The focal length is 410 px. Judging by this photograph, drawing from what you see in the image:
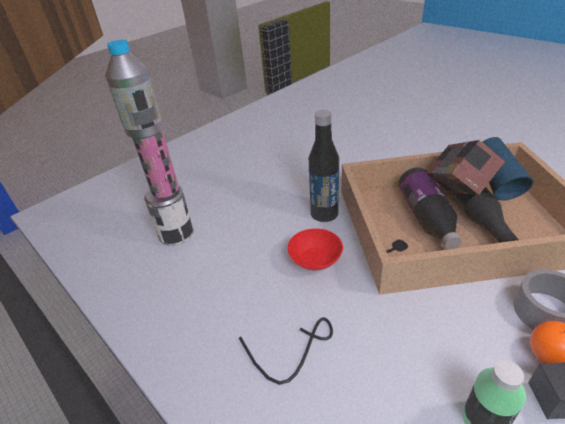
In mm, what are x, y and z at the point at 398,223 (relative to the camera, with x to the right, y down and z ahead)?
(235, 24, 831)

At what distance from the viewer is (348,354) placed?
0.619m

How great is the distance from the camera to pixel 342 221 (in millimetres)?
855

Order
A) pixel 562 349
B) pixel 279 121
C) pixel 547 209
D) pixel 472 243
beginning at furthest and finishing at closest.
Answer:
pixel 279 121 → pixel 547 209 → pixel 472 243 → pixel 562 349

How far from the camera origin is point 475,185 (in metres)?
0.720

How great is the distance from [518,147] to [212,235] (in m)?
0.686

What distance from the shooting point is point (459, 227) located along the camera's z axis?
810 millimetres

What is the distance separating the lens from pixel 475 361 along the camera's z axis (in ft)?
1.952

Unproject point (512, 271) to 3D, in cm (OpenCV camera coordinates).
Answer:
(39.2, 10.2, 70.0)

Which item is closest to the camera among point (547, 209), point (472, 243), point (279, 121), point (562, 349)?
point (562, 349)

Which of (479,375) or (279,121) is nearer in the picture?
(479,375)

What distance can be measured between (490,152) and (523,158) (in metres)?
0.226

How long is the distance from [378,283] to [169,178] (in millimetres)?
417

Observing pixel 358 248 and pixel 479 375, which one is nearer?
pixel 479 375

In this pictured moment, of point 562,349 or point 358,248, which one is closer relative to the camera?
point 562,349

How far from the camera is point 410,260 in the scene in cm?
65.6

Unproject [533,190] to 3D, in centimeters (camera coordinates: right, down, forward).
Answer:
(52.6, -4.5, 86.1)

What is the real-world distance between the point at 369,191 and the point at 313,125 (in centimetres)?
34.9

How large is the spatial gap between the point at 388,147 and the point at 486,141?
11.28 inches

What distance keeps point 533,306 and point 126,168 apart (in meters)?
0.949

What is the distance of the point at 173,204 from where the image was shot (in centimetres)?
77.5

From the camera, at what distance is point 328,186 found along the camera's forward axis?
80.0 cm

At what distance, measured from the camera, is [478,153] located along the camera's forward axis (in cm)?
71.5
